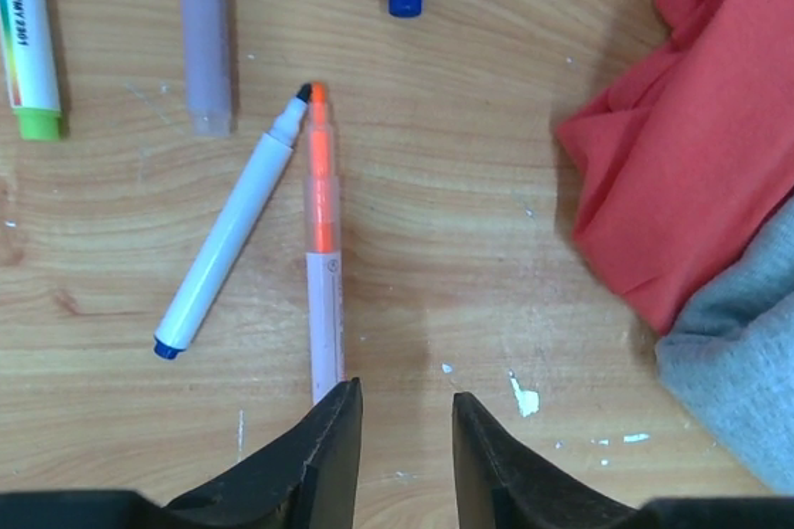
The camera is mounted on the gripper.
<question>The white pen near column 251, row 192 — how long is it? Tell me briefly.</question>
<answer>I'd put the white pen near column 251, row 192 at 3 inches.</answer>
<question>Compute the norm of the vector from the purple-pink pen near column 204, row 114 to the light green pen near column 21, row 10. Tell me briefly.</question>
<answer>Approximately 2 inches.</answer>
